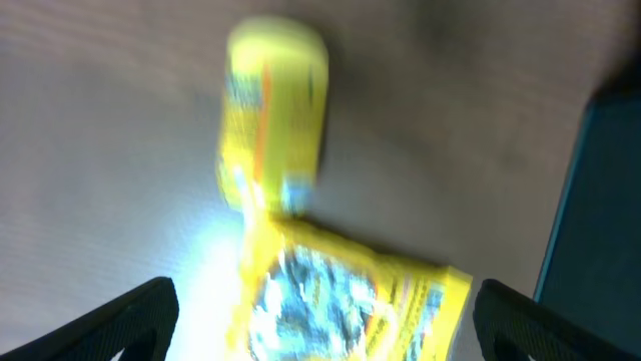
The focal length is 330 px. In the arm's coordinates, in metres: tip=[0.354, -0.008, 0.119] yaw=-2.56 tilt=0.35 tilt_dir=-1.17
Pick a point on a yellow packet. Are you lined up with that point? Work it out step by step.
Yellow packet: pixel (342, 302)
Going straight down, the gripper lands at: (309, 208)
Error right in the picture ~ 0.020 m
Error up in the picture ~ -0.055 m
Picture right, in the arm's axes = (cos(yaw), sin(yaw)) = (cos(-2.56), sin(-2.56)) = (-0.836, -0.549)
Picture up, in the arm's axes = (-sin(yaw), cos(yaw)) = (0.549, -0.836)
Move = error right * picture right + error up * picture up = 0.020 * (-0.836, -0.549) + (-0.055) * (0.549, -0.836) = (-0.047, 0.035) m
New position = tip + move = (0.354, -0.008) + (-0.047, 0.035) = (0.307, 0.027) m
Distance to move = sqrt((-0.047)**2 + 0.035**2) = 0.059 m
Lined up (within 0.02 m)? 0.059 >= 0.02, so no
